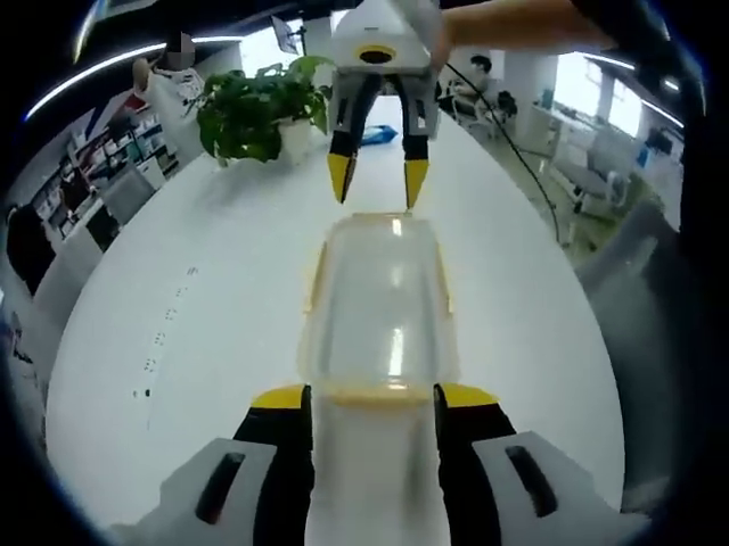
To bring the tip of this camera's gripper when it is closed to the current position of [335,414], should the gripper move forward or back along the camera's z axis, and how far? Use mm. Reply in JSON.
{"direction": "forward", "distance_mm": 64}

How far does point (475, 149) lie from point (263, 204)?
578 millimetres

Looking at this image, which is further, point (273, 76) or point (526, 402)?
point (273, 76)

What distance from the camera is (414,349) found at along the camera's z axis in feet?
0.747

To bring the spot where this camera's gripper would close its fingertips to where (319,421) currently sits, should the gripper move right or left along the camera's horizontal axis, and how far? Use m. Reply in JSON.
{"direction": "left", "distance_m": 0.045}

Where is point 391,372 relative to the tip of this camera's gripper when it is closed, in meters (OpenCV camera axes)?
(0.021, 0.043, 0.089)

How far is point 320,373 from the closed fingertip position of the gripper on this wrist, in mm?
112

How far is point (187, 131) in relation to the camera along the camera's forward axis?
819mm

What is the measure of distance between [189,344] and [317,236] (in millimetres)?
240

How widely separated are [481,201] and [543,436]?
0.382 m

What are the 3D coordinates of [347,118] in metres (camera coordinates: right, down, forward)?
(-0.022, -0.138, 0.184)

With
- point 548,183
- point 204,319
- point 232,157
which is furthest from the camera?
point 548,183

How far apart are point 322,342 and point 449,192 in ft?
1.135

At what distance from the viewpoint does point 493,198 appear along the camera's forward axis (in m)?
0.405

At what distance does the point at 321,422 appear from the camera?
0.597 ft

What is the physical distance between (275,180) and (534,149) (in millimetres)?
3731

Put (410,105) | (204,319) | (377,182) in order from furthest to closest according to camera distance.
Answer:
1. (377,182)
2. (204,319)
3. (410,105)

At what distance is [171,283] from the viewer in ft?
0.993

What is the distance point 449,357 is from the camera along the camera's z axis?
0.219m

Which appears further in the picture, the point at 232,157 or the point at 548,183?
the point at 548,183

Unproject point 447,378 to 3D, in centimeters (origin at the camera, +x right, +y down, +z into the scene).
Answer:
(7.1, 10.0, 20.5)

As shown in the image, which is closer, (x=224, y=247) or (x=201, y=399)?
(x=201, y=399)

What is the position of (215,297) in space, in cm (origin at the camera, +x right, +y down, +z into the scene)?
(-21.5, 3.4, 28.1)

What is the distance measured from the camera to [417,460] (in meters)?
0.155

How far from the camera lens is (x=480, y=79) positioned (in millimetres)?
2102

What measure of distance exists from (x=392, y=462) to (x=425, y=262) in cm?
23.3

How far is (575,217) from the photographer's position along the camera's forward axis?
173.4 centimetres
